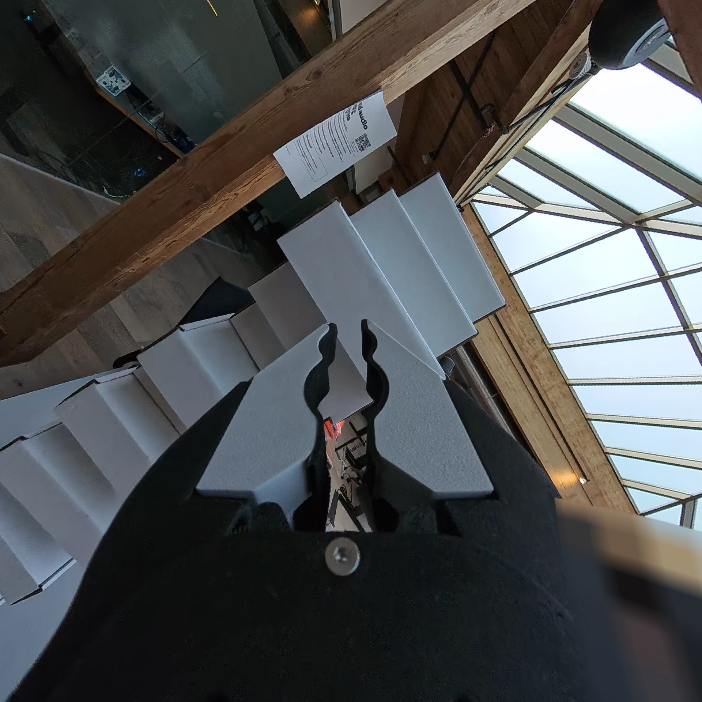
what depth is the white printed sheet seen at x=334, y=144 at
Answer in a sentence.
From the viewpoint of this photo, the white printed sheet seen at x=334, y=144 is 3.6 ft away.

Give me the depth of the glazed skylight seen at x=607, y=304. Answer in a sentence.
From the lens, the glazed skylight seen at x=607, y=304 is about 15.7 ft away.

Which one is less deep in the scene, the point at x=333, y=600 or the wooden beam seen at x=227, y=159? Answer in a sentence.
Of the point at x=333, y=600 and the wooden beam seen at x=227, y=159, the one in front from the camera's view is the point at x=333, y=600.

